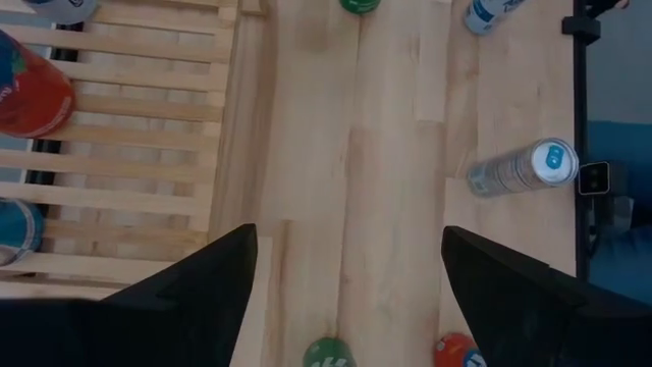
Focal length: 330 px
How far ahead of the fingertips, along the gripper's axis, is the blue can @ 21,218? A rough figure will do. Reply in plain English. The approach-axis offset between the TCP and the blue can @ 21,218 is 0.12 m.
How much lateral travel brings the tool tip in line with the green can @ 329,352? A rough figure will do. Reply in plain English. The left/right gap between the gripper fingers and the green can @ 329,352 measures 0.01 m left.
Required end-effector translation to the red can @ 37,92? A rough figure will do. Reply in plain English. Along the gripper's own axes, the red can @ 37,92 is offset from the fingertips by 0.22 m left, 0.04 m up and 0.14 m forward.
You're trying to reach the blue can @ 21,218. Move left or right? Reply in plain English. In the photo, the blue can @ 21,218 is found to the left of the gripper.
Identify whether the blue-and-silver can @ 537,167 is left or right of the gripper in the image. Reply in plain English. From the hand's current position, the blue-and-silver can @ 537,167 is to the right.
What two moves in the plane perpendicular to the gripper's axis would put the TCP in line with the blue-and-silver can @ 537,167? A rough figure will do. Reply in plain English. The alignment correction needed for the blue-and-silver can @ 537,167 in the end effector's frame is 0.20 m right and 0.04 m down.
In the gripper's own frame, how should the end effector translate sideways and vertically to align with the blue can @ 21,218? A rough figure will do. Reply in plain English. To line the gripper up with the blue can @ 21,218 in its own frame, it should move 0.24 m left and 0.05 m down.
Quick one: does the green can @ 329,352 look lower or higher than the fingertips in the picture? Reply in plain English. In the picture, the green can @ 329,352 appears lower than the fingertips.
